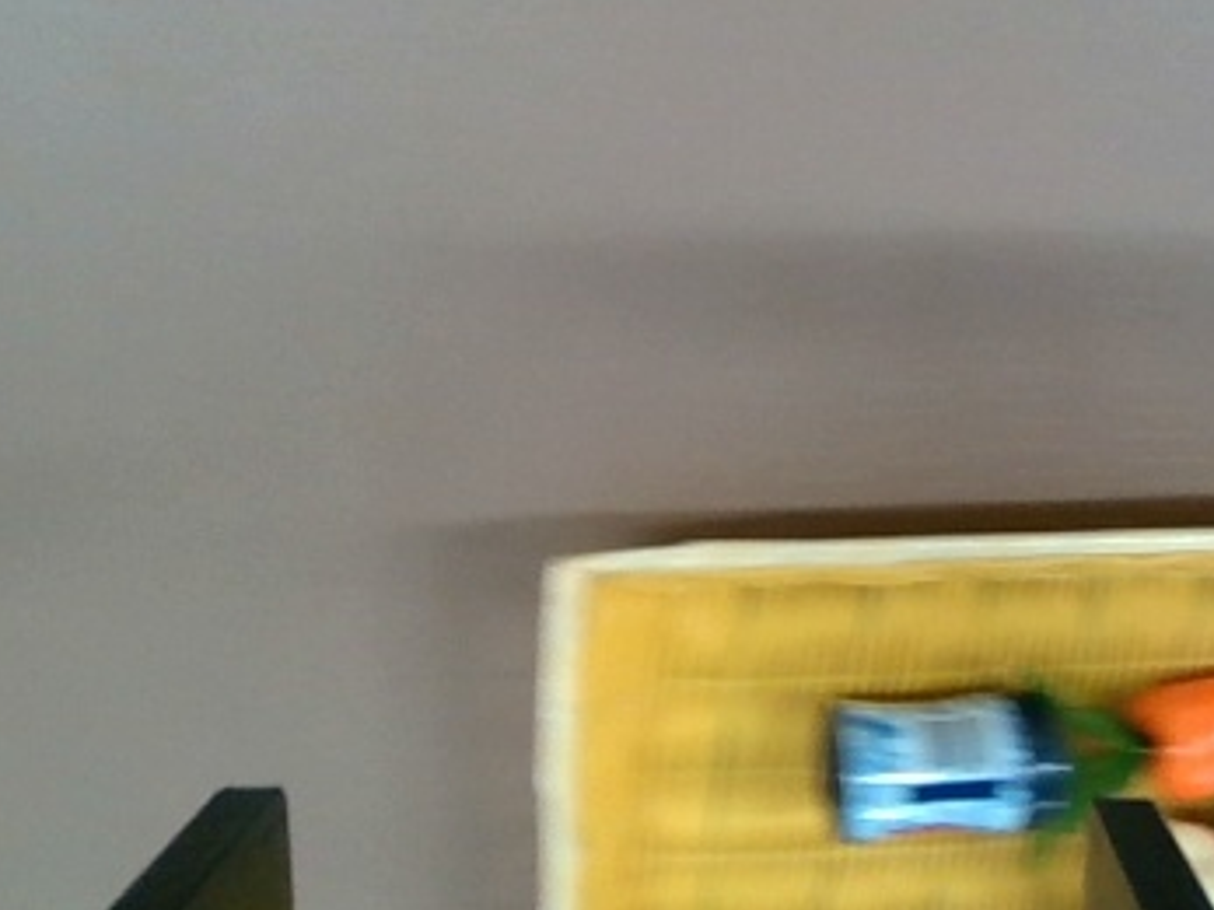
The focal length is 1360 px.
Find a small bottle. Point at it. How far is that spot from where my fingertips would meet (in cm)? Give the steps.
Where the fingertips would meet: at (703, 827), depth ≈ 16.4 cm
Small bottle: at (960, 764), depth ≈ 45.5 cm
Ahead = object depth - fingertip depth = 45.5 - 16.4 = 29.1 cm
Right of the fingertips ≈ 6.7 cm
Down from the fingertips ≈ 8.5 cm
Total distance = sqrt(ahead^2 + right^2 + down^2) = sqrt(29.1^2 + 6.7^2 + 8.5^2) = 31.0 cm
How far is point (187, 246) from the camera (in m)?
0.423
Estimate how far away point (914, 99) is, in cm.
45.1
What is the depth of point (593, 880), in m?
0.445
